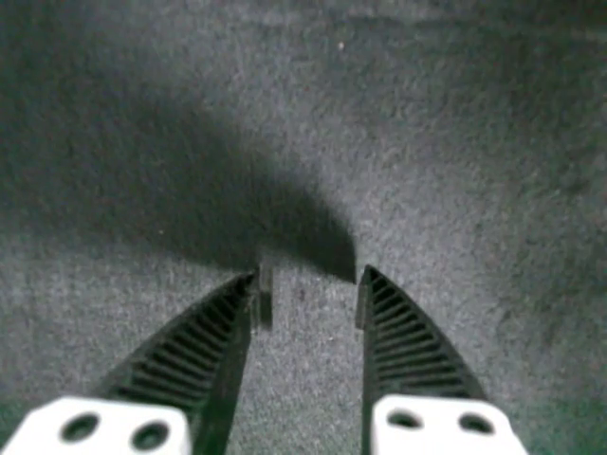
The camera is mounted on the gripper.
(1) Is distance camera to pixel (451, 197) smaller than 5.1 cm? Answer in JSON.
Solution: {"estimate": false}
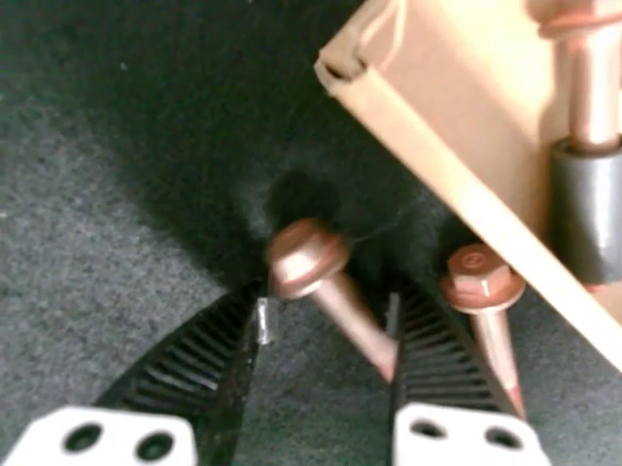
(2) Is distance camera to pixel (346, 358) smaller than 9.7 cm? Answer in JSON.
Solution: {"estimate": false}
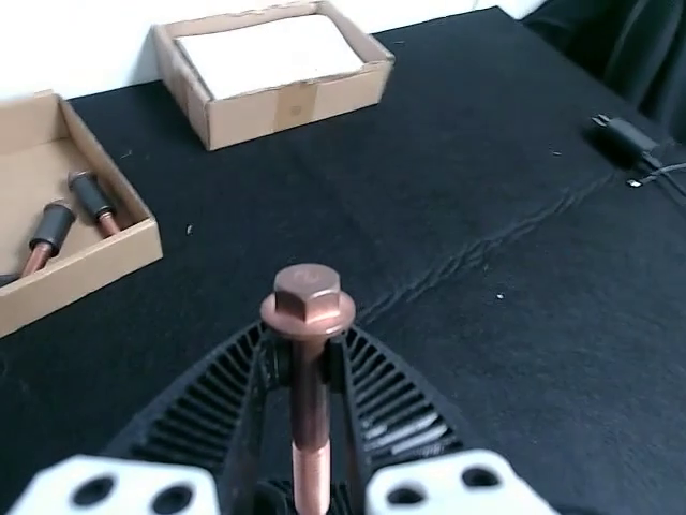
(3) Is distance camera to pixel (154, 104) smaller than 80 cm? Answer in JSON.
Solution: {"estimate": true}
